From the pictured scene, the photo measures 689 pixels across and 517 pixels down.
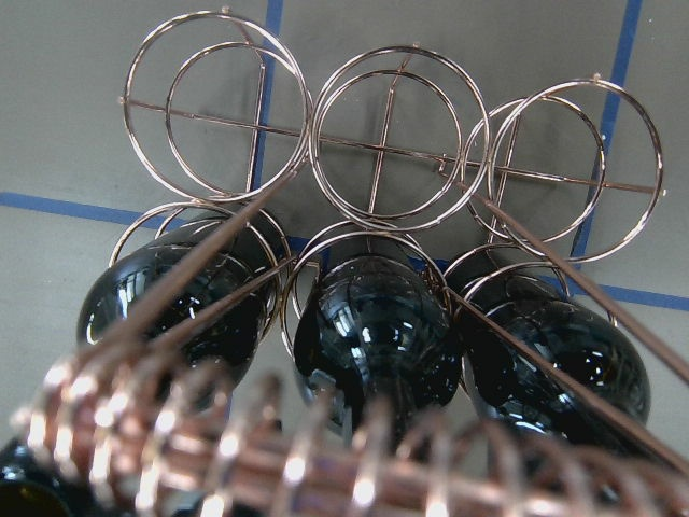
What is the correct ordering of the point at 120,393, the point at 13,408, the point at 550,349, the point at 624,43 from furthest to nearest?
the point at 13,408 > the point at 624,43 > the point at 550,349 > the point at 120,393

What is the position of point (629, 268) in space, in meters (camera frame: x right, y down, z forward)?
(0.205, 0.006, 0.361)

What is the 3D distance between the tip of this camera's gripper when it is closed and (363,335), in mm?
40

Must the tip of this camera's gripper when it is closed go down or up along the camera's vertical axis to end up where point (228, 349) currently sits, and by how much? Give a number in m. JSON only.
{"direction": "up", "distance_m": 0.025}

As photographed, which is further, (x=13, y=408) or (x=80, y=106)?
(x=13, y=408)

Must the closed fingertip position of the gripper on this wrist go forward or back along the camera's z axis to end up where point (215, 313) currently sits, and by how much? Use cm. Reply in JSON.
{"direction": "forward", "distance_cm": 2.1}

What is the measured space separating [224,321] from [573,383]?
126 mm

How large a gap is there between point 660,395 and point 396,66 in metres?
0.314

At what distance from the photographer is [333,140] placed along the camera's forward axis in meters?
0.335

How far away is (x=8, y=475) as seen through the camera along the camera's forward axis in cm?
10.3

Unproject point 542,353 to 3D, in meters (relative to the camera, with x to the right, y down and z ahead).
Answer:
(0.073, 0.035, 0.186)

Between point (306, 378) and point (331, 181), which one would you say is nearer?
point (306, 378)

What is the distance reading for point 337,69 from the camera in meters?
0.332

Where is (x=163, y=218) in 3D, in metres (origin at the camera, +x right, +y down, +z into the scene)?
(-0.128, -0.030, 0.351)

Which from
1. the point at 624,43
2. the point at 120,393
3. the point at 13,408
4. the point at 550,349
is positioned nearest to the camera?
the point at 120,393

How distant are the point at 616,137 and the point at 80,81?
1.200 ft

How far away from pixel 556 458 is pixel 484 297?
0.117m

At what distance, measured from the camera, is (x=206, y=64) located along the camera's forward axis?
0.333m

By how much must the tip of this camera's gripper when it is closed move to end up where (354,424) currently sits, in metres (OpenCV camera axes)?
(-0.009, -0.003, 0.007)

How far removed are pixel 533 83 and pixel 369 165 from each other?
122 mm

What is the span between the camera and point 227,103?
337 millimetres

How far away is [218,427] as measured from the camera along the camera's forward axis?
0.125 m

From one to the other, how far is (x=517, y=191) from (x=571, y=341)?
186mm

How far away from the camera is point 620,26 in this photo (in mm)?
328

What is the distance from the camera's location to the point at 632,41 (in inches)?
12.97

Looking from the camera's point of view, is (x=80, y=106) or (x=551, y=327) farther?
(x=80, y=106)

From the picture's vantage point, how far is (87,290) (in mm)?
362
